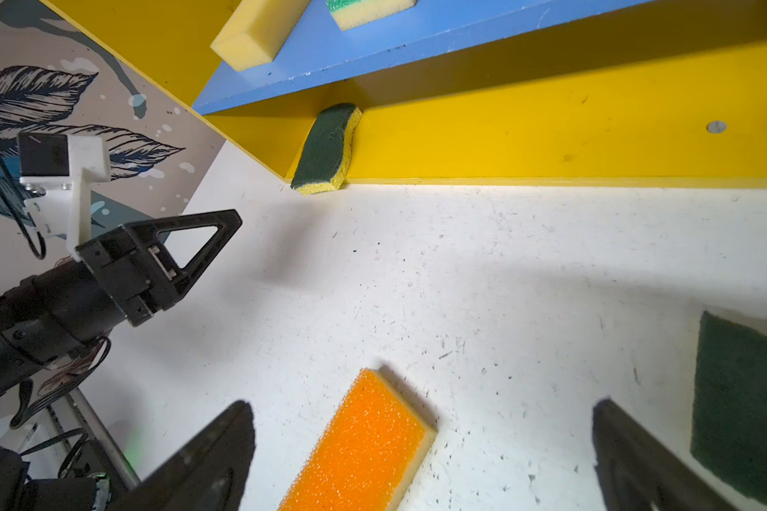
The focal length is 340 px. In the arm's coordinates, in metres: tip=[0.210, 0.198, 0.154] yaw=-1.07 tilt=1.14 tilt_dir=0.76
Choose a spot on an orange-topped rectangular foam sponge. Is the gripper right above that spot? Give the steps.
Orange-topped rectangular foam sponge: pixel (351, 483)
Going straight down, the gripper lands at: (540, 447)
Error right in the picture: about -0.122 m
Error up in the picture: about -0.015 m
Picture right, in the arm's axes = (cos(yaw), sin(yaw)) = (cos(-1.07), sin(-1.07)) = (0.480, -0.877)
Picture up, in the arm's axes = (-sin(yaw), cos(yaw)) = (0.877, 0.480)
Move = error right * picture right + error up * picture up = -0.122 * (0.480, -0.877) + (-0.015) * (0.877, 0.480) = (-0.072, 0.100) m
Goal = tip + move = (0.210, 0.198) + (-0.072, 0.100) = (0.138, 0.298) m
Length of the move = sqrt((-0.072)^2 + 0.100^2) = 0.123 m
Lined up (within 0.02 m)? 0.123 >= 0.02, so no
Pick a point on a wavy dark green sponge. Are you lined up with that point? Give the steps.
Wavy dark green sponge: pixel (324, 158)
Going straight down, the gripper lands at: (540, 447)
Error right in the picture: about -0.188 m
Error up in the picture: about 0.276 m
Picture right, in the arm's axes = (cos(yaw), sin(yaw)) = (cos(-1.07), sin(-1.07)) = (0.480, -0.877)
Picture up, in the arm's axes = (-sin(yaw), cos(yaw)) = (0.877, 0.480)
Move = error right * picture right + error up * picture up = -0.188 * (0.480, -0.877) + 0.276 * (0.877, 0.480) = (0.152, 0.297) m
Goal = tip + move = (0.210, 0.198) + (0.152, 0.297) = (0.362, 0.495) m
Length of the move = sqrt(0.152^2 + 0.297^2) = 0.334 m
Lined up (within 0.02 m)? 0.334 >= 0.02, so no
